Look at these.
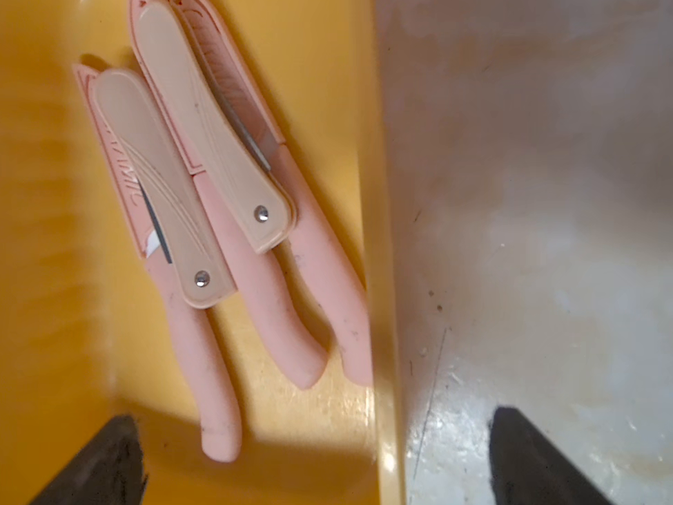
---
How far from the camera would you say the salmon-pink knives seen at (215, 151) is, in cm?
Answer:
Depth: 18 cm.
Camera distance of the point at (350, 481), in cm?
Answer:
I'd estimate 20 cm.
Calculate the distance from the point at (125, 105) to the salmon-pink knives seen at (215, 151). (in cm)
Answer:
Roughly 5 cm in a straight line.
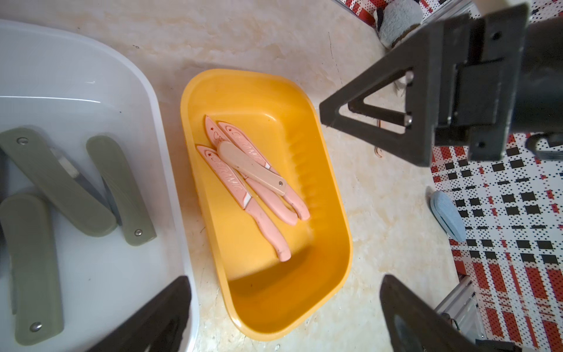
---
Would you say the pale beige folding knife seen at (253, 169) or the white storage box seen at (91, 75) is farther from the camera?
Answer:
The pale beige folding knife is further.
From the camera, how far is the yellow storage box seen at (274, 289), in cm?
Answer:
Close to 24 cm.
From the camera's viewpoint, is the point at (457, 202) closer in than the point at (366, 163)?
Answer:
no
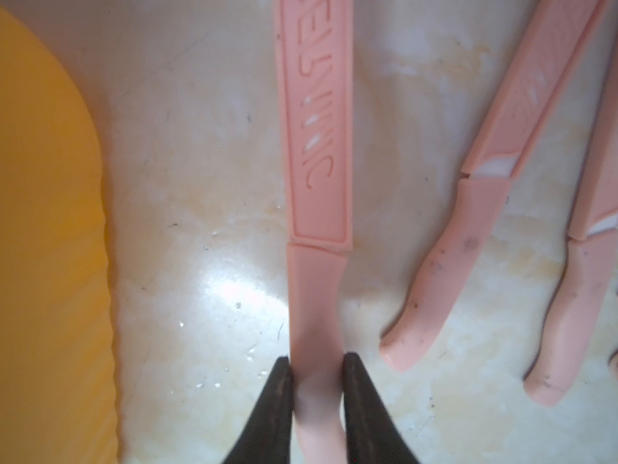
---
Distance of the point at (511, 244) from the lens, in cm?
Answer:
11 cm from the camera.
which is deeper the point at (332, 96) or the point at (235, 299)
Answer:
That would be the point at (235, 299).
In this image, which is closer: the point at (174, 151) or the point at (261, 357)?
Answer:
The nearer one is the point at (174, 151).
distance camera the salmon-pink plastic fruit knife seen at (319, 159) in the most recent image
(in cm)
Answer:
Estimated at 8 cm.
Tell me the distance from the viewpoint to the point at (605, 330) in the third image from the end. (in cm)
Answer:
About 16 cm from the camera.
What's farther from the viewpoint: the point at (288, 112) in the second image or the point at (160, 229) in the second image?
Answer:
The point at (288, 112) in the second image is the more distant one.
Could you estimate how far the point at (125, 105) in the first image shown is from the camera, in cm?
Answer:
It's about 20 cm away.
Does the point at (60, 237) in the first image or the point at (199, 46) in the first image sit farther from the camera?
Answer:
The point at (60, 237) in the first image, it's more distant.
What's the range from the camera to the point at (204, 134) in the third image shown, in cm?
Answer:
The depth is 9 cm.
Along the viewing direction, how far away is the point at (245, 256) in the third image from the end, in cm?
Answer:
That's 19 cm.
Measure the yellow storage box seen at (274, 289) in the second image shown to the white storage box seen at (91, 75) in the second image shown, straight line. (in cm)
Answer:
Roughly 27 cm in a straight line.
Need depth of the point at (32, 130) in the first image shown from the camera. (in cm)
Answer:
Looks like 19 cm.
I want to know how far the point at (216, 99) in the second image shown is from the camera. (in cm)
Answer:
Somewhere near 23 cm.
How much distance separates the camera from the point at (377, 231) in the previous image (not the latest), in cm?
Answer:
Depth: 39 cm.
